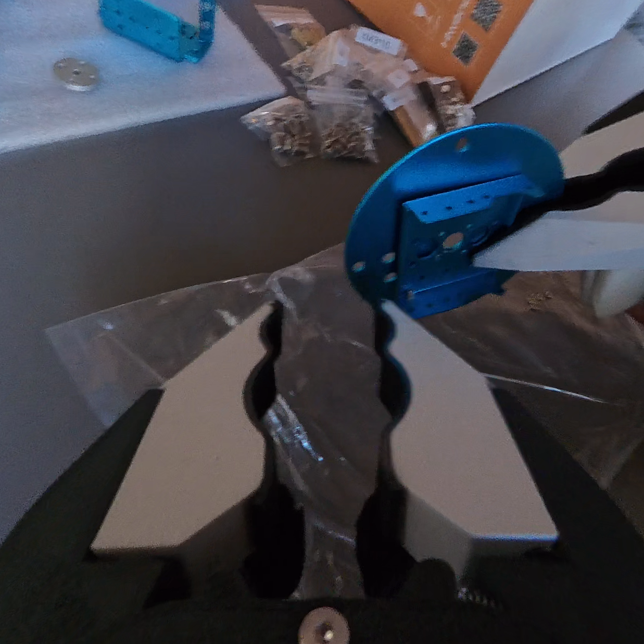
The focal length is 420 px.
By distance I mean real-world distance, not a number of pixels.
How much distance lies between the point at (171,197) and the point at (525,553), point to point?
=> ~206 mm.
Depth reading at the point at (171,197)?
=> ~210 mm.
depth of the point at (275,93)
=> ~266 mm.
Determine the distance from the point at (533,168) to the point at (152,485).
=> ~140 mm.
